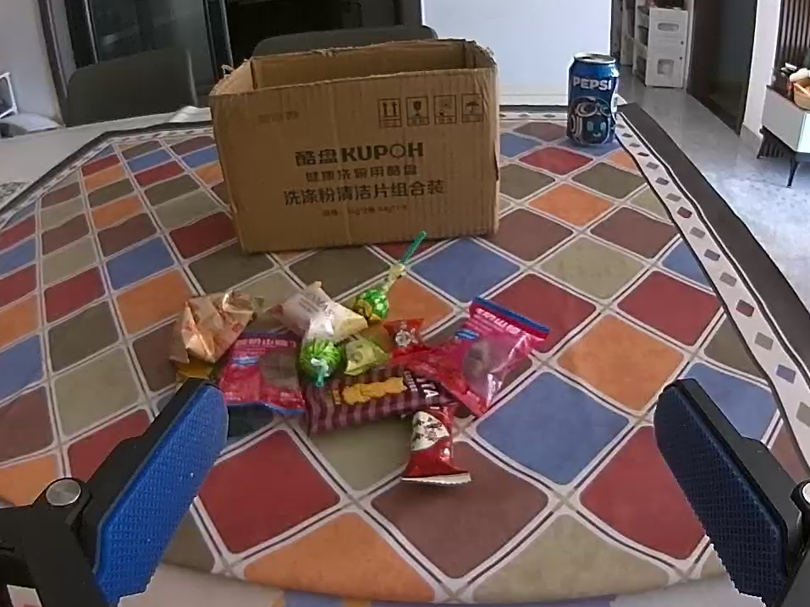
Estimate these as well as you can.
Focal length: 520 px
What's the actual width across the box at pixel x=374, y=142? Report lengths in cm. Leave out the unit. 22.7
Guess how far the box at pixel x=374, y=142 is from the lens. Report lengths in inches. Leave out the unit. 15.8
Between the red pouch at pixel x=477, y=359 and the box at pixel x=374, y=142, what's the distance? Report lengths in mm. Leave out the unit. 190
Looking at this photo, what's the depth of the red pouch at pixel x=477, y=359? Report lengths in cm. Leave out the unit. 30.4
